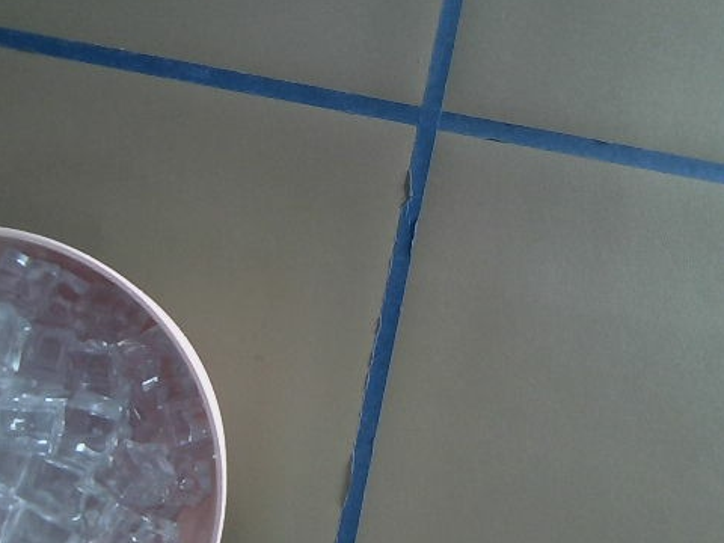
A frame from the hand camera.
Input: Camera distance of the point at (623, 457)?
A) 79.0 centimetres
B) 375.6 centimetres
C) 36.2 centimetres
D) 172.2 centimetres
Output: C
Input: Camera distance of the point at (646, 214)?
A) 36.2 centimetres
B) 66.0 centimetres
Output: A
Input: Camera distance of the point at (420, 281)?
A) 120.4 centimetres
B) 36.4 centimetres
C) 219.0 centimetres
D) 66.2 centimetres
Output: B
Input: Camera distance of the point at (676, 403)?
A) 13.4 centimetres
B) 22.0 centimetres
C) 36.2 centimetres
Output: C
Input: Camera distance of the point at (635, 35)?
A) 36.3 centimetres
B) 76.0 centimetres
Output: A
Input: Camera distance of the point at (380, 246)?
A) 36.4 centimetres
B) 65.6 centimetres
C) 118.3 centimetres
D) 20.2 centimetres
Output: A
